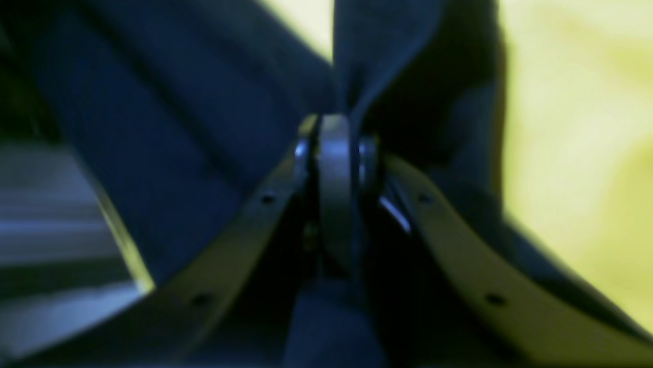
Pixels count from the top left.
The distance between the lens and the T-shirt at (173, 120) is 25.3 centimetres.
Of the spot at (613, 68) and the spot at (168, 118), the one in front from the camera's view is the spot at (613, 68).
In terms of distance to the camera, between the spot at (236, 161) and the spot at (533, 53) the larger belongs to the spot at (236, 161).
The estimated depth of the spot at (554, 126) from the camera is 17.5 centimetres.
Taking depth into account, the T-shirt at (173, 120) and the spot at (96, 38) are 10.8 centimetres apart.
